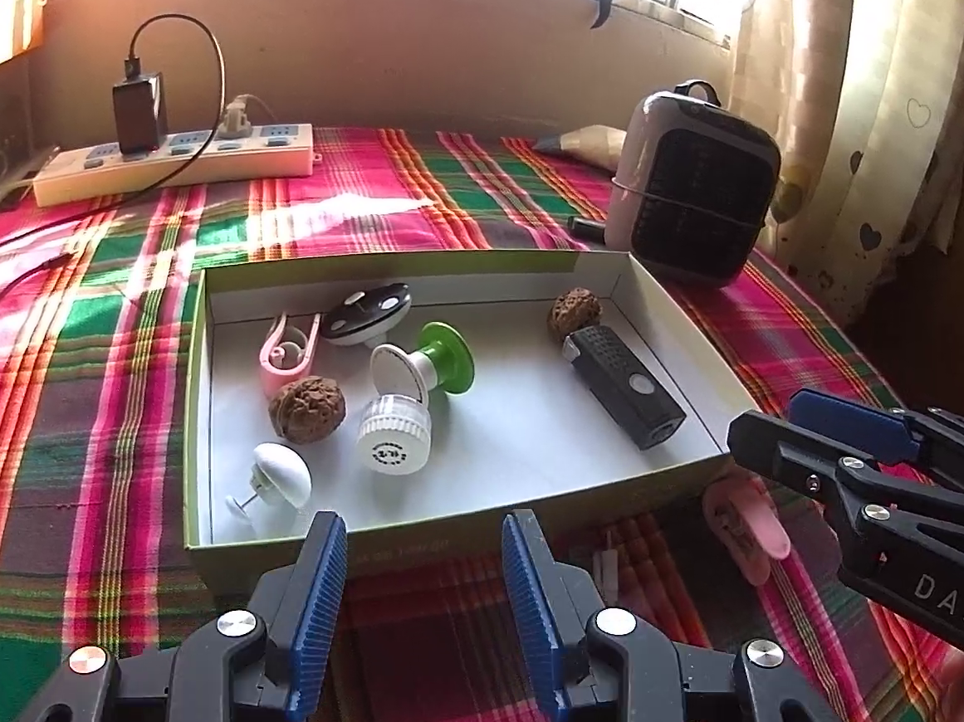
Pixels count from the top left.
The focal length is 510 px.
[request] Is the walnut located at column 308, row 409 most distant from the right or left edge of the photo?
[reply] right
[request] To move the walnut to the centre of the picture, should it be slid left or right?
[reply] right
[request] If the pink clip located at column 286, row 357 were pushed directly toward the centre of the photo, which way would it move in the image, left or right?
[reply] right
